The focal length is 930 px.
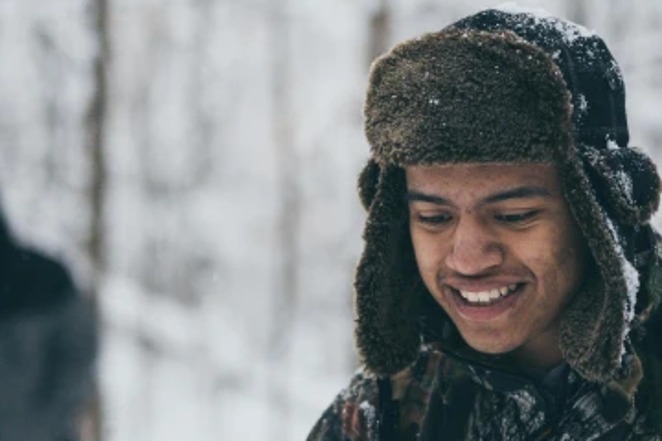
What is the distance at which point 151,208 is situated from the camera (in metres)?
15.6

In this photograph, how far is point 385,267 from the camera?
1779mm

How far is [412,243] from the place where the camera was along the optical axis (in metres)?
1.79

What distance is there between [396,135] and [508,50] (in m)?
0.23

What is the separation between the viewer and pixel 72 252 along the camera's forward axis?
1408 cm

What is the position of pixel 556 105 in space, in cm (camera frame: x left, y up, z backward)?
(-36, 18, -145)

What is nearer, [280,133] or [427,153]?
[427,153]

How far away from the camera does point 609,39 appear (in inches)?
295

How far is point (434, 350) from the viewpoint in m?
1.70

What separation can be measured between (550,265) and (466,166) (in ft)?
0.74

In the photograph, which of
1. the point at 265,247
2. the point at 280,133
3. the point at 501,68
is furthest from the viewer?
the point at 265,247

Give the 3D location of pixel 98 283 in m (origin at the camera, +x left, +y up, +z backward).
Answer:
(2.11, -0.57, -8.67)

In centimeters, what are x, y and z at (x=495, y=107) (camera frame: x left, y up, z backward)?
(-26, 18, -146)

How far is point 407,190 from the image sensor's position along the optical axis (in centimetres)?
168

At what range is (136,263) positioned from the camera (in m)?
18.7

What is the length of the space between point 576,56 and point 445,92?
9.8 inches

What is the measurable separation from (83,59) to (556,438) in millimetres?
9640

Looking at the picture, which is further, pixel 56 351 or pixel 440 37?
pixel 56 351

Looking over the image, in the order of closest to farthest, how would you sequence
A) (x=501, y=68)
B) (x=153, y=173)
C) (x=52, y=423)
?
1. (x=501, y=68)
2. (x=52, y=423)
3. (x=153, y=173)

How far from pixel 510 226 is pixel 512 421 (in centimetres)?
33

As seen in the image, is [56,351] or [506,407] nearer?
[506,407]

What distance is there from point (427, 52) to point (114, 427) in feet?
44.1

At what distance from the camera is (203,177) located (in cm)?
1563
